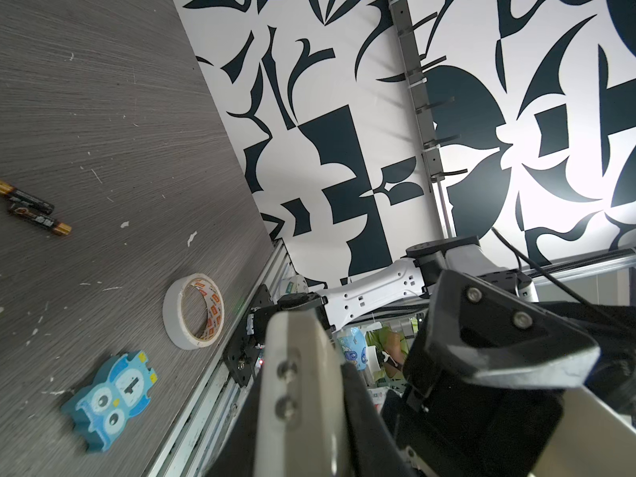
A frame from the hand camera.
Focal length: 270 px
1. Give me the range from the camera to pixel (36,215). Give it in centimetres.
21.4 centimetres
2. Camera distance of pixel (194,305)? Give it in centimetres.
37.8 centimetres
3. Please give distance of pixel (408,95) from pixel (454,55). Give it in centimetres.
11.2 centimetres
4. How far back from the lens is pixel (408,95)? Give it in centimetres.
61.1 centimetres
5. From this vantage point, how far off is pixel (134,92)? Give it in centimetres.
36.6 centimetres
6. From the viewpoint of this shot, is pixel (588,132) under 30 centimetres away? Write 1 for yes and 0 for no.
0
